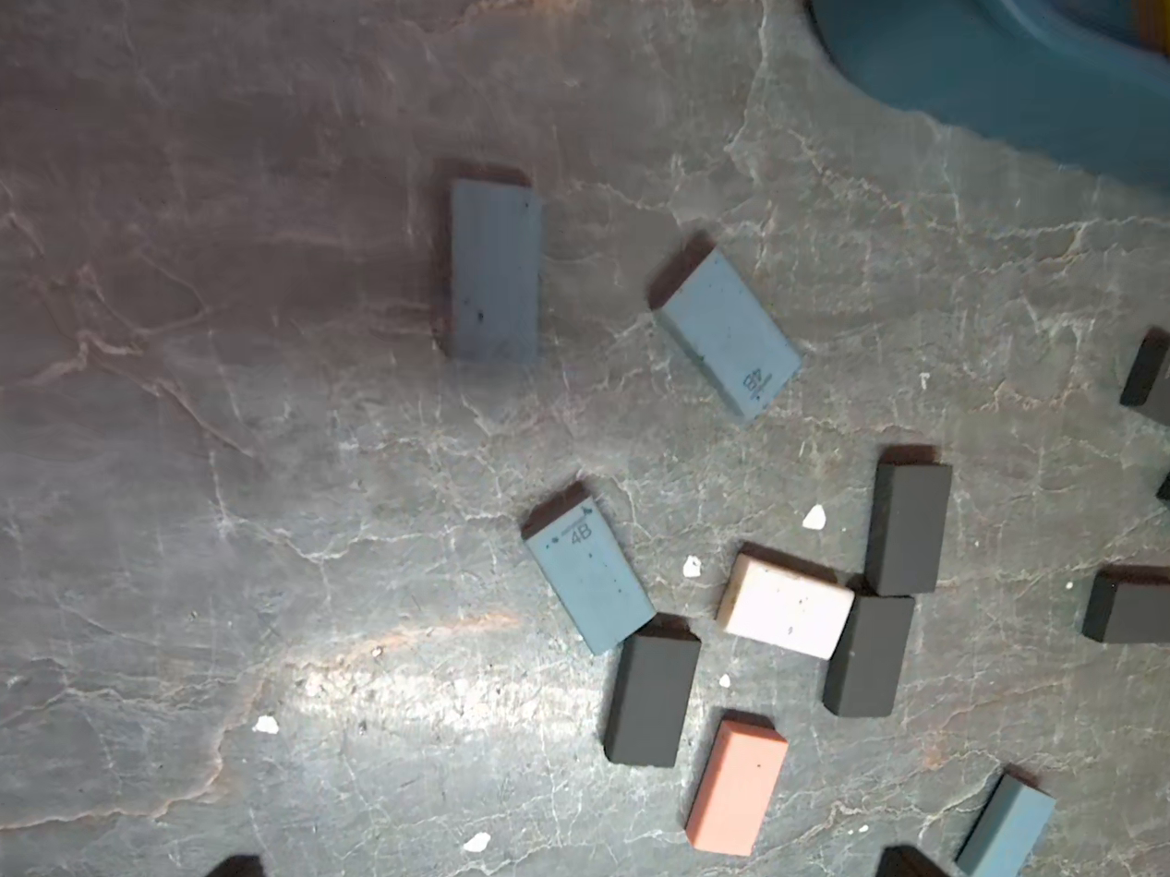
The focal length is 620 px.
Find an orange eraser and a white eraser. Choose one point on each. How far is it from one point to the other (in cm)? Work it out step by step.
Orange eraser: at (746, 758), depth ≈ 22.4 cm
White eraser: at (783, 608), depth ≈ 21.5 cm
Offset in the image plane ≈ 5.3 cm
Depth offset = 22.4 - 21.5 = 0.9 cm
Total distance = √(offset in the image plane² + depth offset²) = √(5.3² + 0.9²) = 5.4 cm
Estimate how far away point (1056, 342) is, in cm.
23.1
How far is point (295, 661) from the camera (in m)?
0.189
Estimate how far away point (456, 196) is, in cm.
16.5
